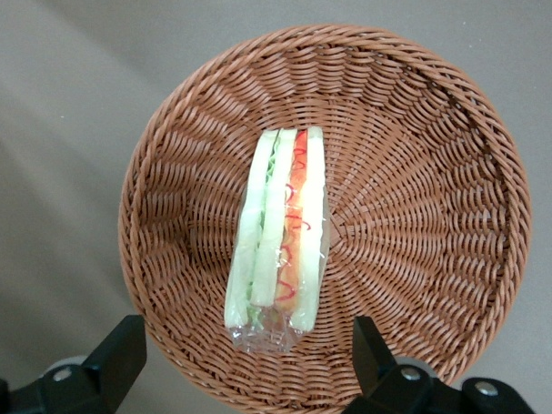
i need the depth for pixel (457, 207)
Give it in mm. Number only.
284
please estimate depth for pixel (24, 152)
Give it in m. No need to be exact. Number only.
0.30
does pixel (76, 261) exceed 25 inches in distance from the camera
no
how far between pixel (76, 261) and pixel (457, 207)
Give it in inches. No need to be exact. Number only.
13
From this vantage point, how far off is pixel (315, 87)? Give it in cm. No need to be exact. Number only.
28
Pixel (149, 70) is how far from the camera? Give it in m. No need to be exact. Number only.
0.29
